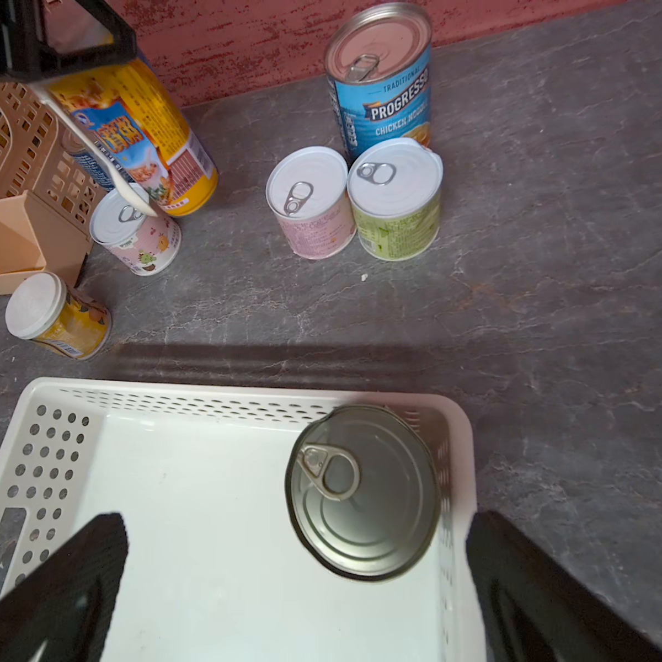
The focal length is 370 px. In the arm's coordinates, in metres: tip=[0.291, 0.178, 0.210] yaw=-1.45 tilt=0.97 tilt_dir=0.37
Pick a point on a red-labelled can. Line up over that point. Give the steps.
Red-labelled can: at (363, 492)
Where the gripper would land: (357, 531)
Offset right in the picture ≈ 0.004 m
Offset up in the picture ≈ 0.016 m
Picture right, in the arm's axes = (cos(yaw), sin(yaw)) = (cos(-1.45), sin(-1.45)) = (0.121, -0.993)
Picture up, in the arm's axes = (-sin(yaw), cos(yaw)) = (0.993, 0.121)
Move = offset right × picture right + offset up × picture up = 0.004 × (0.121, -0.993) + 0.016 × (0.993, 0.121) = (0.016, -0.002) m
Target = tip + move = (0.291, 0.178) + (0.016, -0.002) = (0.307, 0.176) m
Length of the move = √(0.016² + (-0.002)²) = 0.016 m
Lined up before the move (within 0.02 m)? 0.016 < 0.02, so yes
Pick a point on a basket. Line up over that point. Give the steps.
Basket: at (47, 458)
Where the gripper would land: (357, 531)
Offset right in the picture ≈ -0.272 m
Offset up in the picture ≈ 0.046 m
Picture right, in the arm's axes = (cos(yaw), sin(yaw)) = (cos(-1.45), sin(-1.45)) = (0.121, -0.993)
Picture up, in the arm's axes = (-sin(yaw), cos(yaw)) = (0.993, 0.121)
Move = offset right × picture right + offset up × picture up = -0.272 × (0.121, -0.993) + 0.046 × (0.993, 0.121) = (0.013, 0.276) m
Target = tip + move = (0.291, 0.178) + (0.013, 0.276) = (0.304, 0.454) m
Length of the move = √(0.013² + 0.276²) = 0.276 m
Lined up before the move (within 0.02 m)? 0.276 ≥ 0.02, so no
